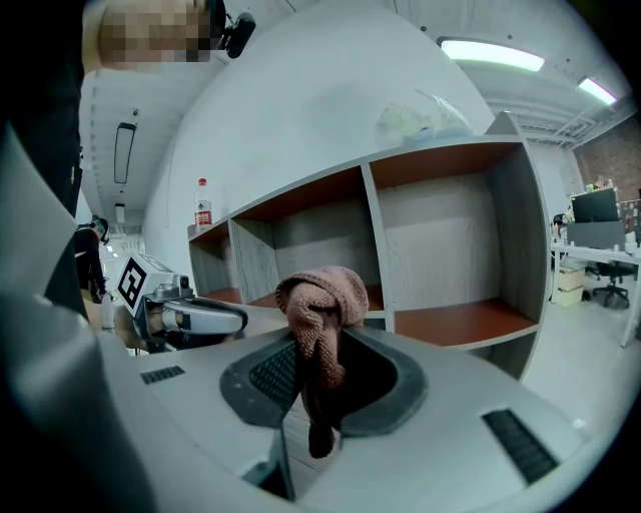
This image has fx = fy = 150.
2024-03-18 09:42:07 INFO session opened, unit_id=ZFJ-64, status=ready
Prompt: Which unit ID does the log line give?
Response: The unit ID in the log line is ZFJ-64.

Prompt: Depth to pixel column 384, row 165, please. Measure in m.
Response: 0.198

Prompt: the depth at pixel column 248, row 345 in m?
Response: 0.068

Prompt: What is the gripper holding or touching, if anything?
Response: A brown knitted cloth item

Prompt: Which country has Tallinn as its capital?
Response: Estonia

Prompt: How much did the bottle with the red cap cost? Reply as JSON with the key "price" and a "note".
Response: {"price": null, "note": "The photo can't show what the bottle cost."}

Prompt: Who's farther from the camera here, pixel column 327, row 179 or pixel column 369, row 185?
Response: pixel column 327, row 179

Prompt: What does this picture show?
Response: A wide-angle view from a gripper in a bright indoor workspace, with a brown knitted item between its jaws, a wooden shelf unit ahead and desks off to the right.

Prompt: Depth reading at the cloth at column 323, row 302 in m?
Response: 0.090

